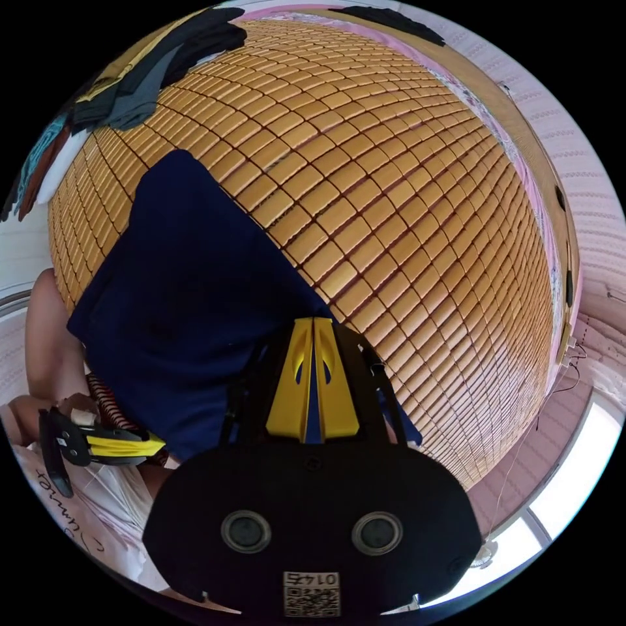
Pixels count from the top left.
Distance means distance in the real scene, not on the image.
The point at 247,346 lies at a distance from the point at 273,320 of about 3.5 cm.
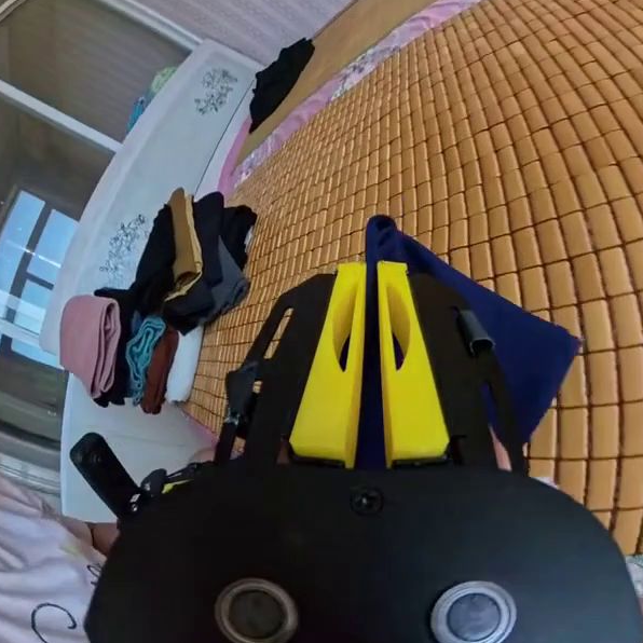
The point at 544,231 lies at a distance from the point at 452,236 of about 11.2 cm.
